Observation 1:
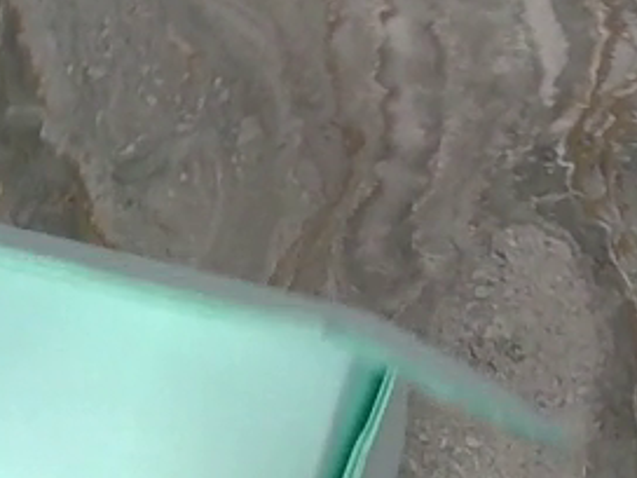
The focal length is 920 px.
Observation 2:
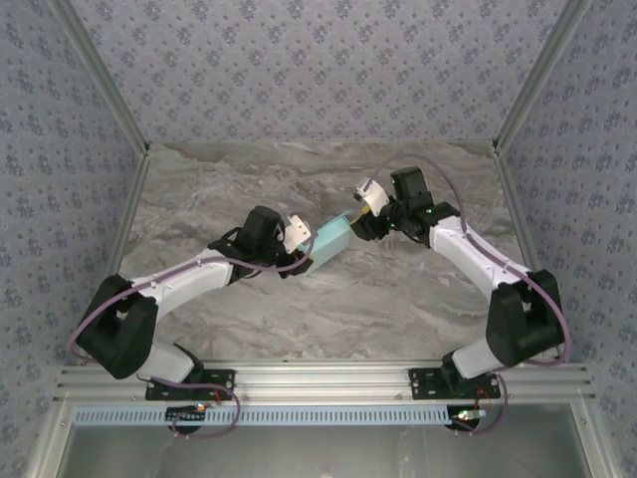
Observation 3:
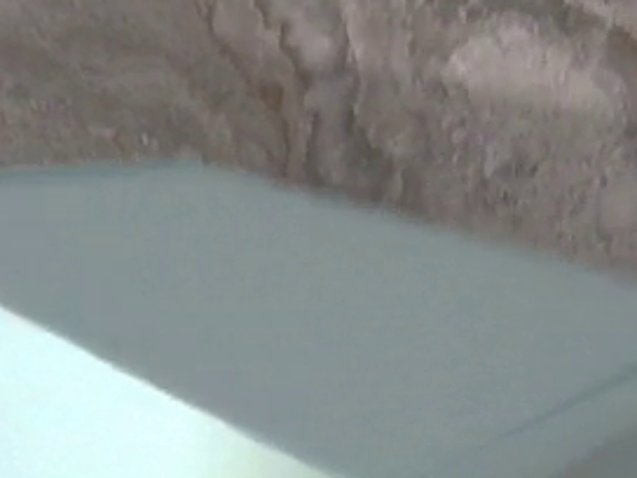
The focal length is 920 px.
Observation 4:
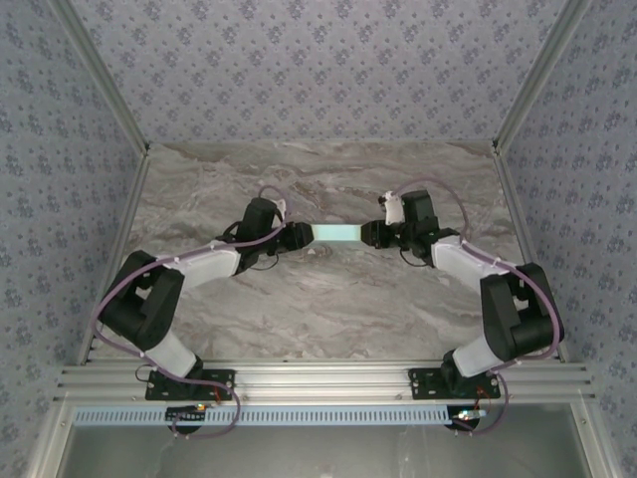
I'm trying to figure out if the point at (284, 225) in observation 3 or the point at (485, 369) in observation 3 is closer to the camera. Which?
The point at (485, 369) in observation 3.
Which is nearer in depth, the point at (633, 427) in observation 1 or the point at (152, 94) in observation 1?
The point at (633, 427) in observation 1.
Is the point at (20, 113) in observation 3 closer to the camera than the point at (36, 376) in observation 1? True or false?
False.
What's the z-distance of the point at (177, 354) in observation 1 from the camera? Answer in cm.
12.4 cm.
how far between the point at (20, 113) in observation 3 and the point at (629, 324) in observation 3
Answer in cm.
25.7 cm.
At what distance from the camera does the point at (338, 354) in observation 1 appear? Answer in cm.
12.3 cm.
